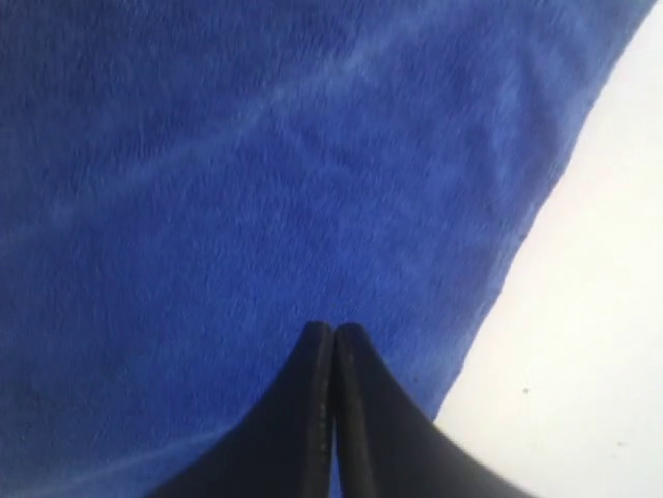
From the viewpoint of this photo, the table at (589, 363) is 212 mm away.
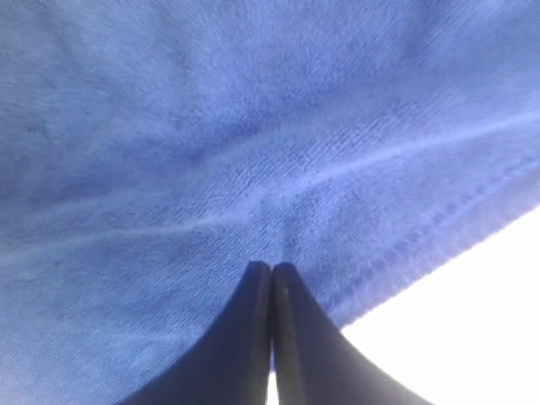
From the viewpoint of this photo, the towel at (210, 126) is 137 mm away.
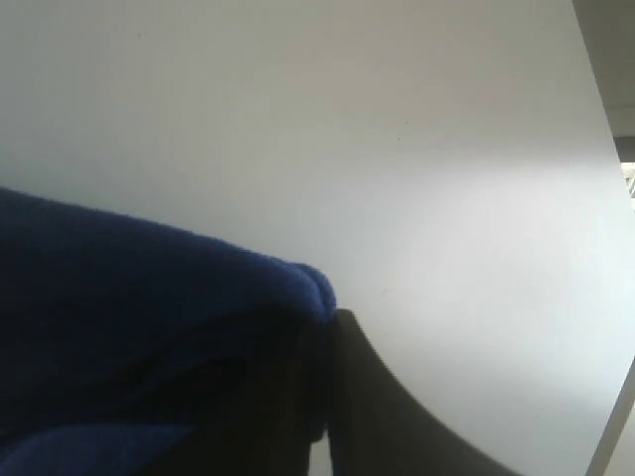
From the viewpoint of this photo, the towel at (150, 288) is 143 mm away.
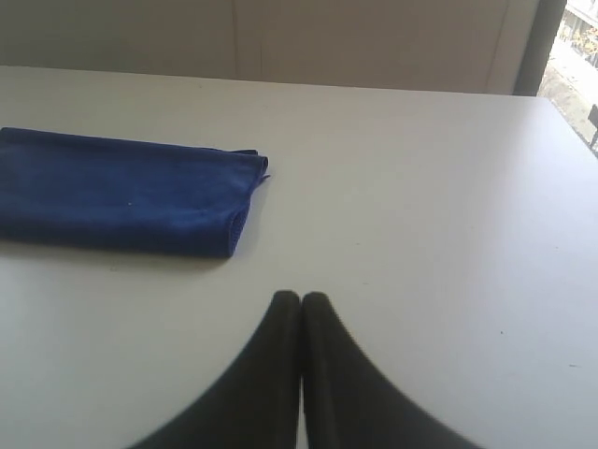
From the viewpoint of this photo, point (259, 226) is 417 mm away.
